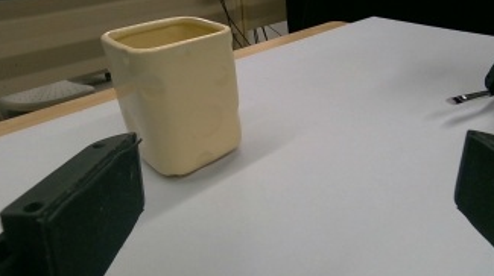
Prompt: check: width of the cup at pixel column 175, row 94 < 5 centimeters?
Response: No

